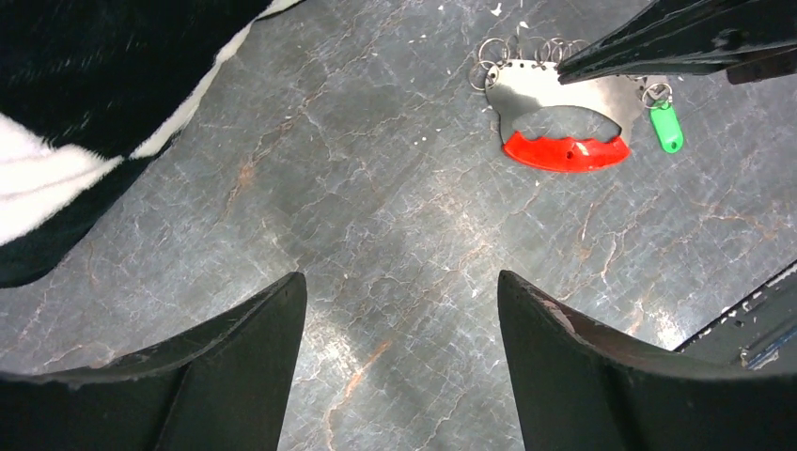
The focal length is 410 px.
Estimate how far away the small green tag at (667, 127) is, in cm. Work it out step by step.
Real size ≈ 4.6 cm
Edge pixels: (658, 104), (676, 151)
Apparent size = √((676 − 658)² + (151 − 104)²) = 50 px
Distance = focal length × real size / apparent size = 410 × 4.6 / 50 = 37.7 cm
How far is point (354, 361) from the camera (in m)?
0.318
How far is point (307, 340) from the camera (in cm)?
30.9
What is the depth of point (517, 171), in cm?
33.4
